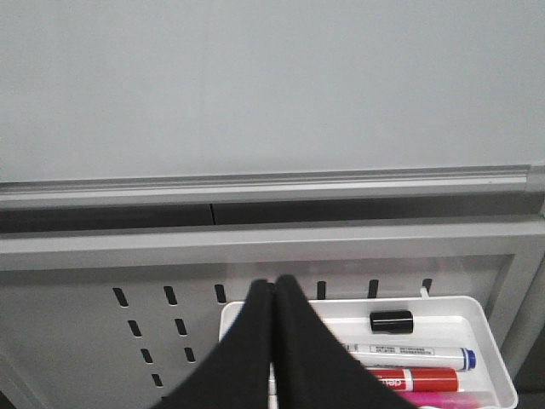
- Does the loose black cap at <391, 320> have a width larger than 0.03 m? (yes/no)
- no
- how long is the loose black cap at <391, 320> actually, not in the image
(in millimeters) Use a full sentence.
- At its longest, the loose black cap at <391, 320> measures roughly 33 mm.
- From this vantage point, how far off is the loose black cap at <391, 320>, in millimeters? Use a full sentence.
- Relative to the camera, the loose black cap at <391, 320> sits at a depth of 328 mm.
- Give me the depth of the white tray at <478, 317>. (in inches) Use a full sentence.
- The distance between the lens and the white tray at <478, 317> is 12.4 in.
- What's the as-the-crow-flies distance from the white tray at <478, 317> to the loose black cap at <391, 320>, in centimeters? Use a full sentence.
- Between the white tray at <478, 317> and the loose black cap at <391, 320>, the distance is 6.3 cm.
